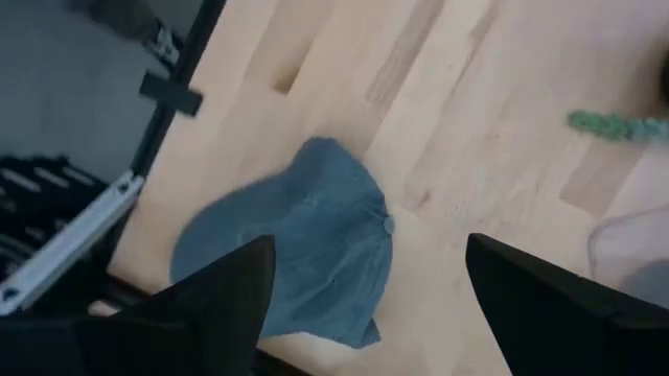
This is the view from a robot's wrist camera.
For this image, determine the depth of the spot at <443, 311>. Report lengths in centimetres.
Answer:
34 centimetres
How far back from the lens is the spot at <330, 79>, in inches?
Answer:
13 inches
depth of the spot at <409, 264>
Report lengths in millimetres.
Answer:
341 millimetres
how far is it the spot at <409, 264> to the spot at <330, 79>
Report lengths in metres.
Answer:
0.20 metres
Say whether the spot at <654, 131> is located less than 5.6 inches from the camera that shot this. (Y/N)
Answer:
N
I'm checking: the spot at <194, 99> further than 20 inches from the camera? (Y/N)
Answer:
N
